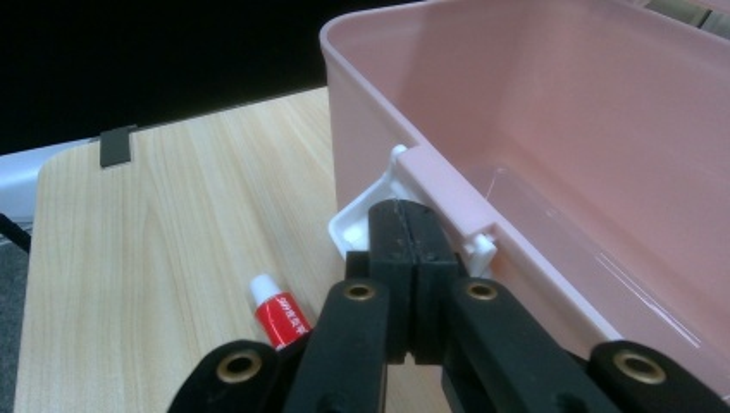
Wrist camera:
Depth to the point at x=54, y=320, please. About 20cm.
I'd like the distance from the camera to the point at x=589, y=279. About 22cm.
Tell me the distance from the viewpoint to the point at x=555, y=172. About 25cm.
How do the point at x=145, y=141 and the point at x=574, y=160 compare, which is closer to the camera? The point at x=574, y=160.
